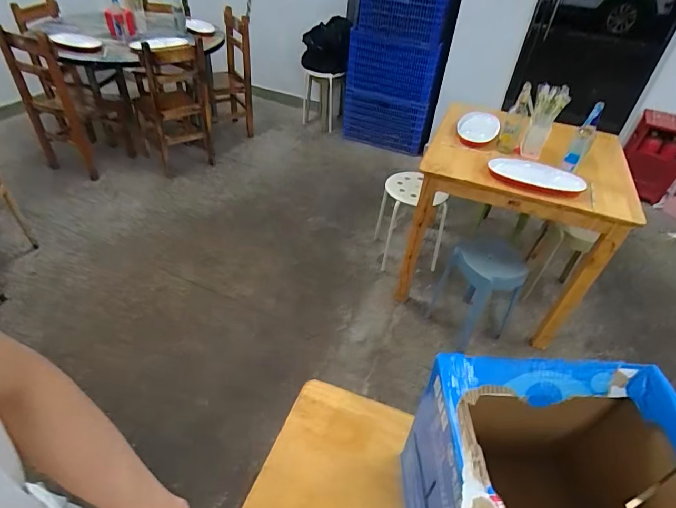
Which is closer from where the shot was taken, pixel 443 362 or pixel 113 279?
pixel 443 362

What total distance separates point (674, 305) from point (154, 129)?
3.044m

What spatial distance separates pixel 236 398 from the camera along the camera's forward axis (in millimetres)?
1521

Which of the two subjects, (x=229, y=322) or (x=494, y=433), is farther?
(x=229, y=322)

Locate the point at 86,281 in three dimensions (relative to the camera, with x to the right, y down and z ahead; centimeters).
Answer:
(-119.0, 13.1, 191.8)

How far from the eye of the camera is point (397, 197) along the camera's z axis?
70.51 inches

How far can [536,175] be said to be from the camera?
142.3 centimetres

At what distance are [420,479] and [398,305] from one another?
1219 millimetres

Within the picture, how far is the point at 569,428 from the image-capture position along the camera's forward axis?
654mm

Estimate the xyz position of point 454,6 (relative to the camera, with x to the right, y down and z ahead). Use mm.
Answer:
(598, -1277, 2089)

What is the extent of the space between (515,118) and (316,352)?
1.207m

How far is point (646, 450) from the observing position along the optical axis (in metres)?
0.581

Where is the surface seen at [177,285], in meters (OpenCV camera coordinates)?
(-0.787, 0.153, 1.982)

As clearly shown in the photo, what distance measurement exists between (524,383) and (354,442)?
0.331 m

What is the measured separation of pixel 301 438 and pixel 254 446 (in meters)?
0.819

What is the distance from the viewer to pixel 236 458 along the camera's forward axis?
142.4 cm

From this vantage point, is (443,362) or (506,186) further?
(506,186)

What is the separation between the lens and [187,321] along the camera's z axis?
1.866m

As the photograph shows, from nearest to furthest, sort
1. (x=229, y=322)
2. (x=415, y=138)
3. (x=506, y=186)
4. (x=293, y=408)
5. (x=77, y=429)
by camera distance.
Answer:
(x=77, y=429) → (x=293, y=408) → (x=506, y=186) → (x=229, y=322) → (x=415, y=138)

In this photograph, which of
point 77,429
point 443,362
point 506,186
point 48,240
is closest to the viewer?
point 77,429

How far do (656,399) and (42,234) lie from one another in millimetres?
2574

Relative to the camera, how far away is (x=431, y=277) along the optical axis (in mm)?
2049

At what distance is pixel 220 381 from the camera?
1.580m
